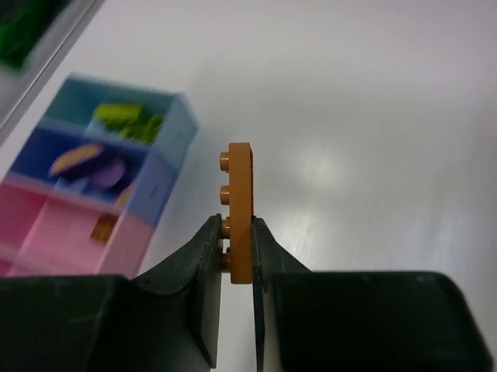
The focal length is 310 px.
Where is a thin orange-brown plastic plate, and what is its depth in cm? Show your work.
Location: (239, 194)
Edge pixels: (235, 142), (238, 283)
Size in pixels = √((238 - 235)² + (283 - 142)²) = 141 px
Physical size ≈ 6.2 cm
Distance from the camera = focal length × physical size / size in pixels = 310 × 6.2 / 141 = 13.6 cm
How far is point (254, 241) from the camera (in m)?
0.110
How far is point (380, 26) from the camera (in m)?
0.440
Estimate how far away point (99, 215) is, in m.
0.383
